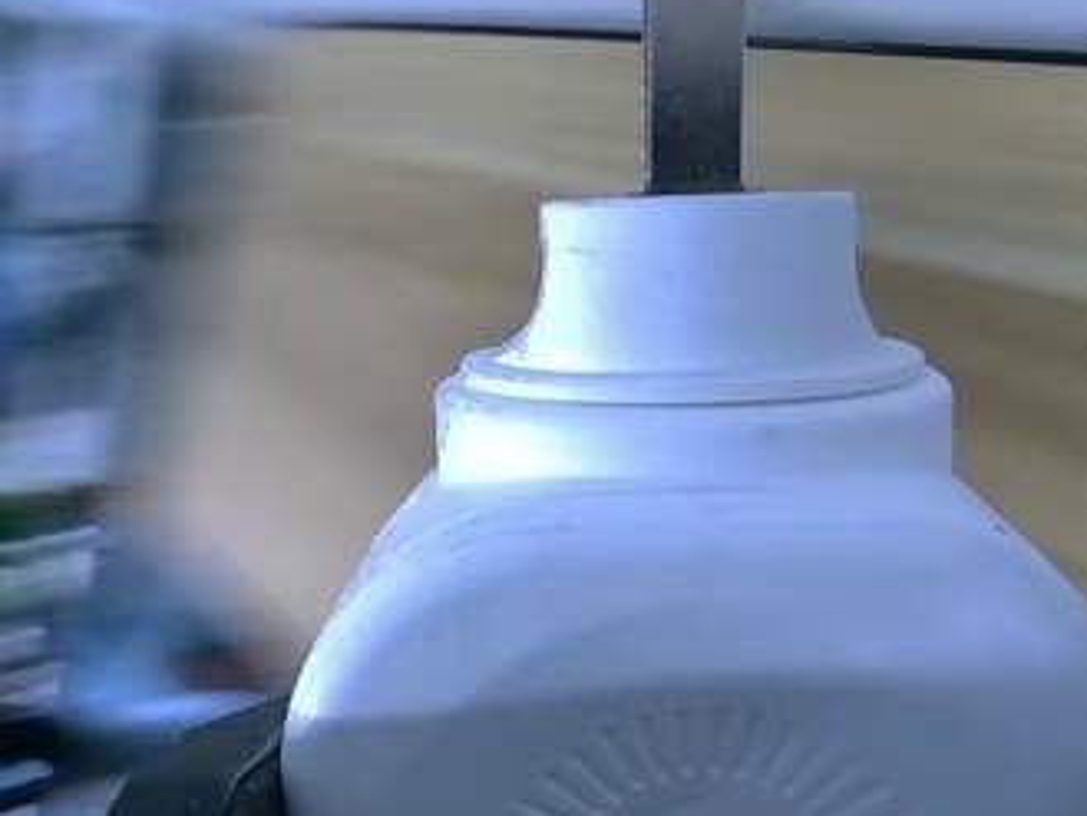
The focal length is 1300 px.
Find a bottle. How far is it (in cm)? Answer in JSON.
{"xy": [708, 754], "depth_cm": 7.9}
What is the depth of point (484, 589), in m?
0.08
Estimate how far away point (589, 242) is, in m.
0.08
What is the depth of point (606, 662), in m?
0.08
